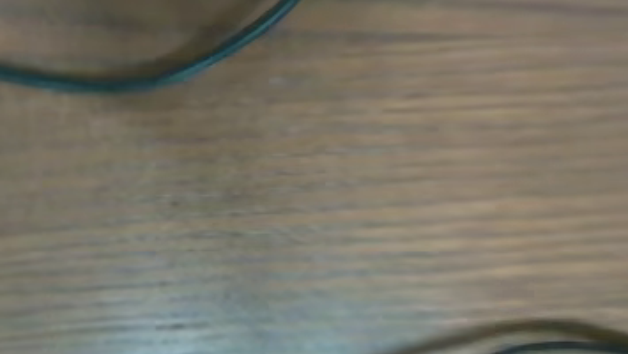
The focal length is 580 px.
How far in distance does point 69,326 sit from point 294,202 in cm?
8.7

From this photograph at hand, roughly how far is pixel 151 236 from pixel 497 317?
0.417 ft

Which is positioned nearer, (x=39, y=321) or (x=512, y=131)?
(x=39, y=321)

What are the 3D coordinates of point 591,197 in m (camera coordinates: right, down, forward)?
(0.099, 0.008, 0.213)

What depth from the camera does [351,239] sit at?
0.20 meters

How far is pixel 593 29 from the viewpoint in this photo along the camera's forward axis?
0.21m

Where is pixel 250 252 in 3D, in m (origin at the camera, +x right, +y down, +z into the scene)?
(-0.022, 0.026, 0.194)

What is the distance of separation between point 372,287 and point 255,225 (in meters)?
0.05

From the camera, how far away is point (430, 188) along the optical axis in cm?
20.4

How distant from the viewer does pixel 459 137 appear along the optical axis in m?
0.20

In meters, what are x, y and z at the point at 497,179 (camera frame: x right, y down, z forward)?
(0.064, 0.001, 0.207)

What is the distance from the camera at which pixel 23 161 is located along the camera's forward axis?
18.1cm

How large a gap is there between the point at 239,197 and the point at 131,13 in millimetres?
68

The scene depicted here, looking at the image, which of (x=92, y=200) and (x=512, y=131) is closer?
(x=92, y=200)

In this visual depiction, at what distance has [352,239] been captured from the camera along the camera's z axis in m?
0.20

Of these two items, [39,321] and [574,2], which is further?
[574,2]

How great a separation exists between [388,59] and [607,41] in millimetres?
78

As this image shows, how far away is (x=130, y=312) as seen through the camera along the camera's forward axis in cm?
18.9

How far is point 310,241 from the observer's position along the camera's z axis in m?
0.20

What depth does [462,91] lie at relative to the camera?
0.20 meters

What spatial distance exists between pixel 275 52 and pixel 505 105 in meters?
0.08
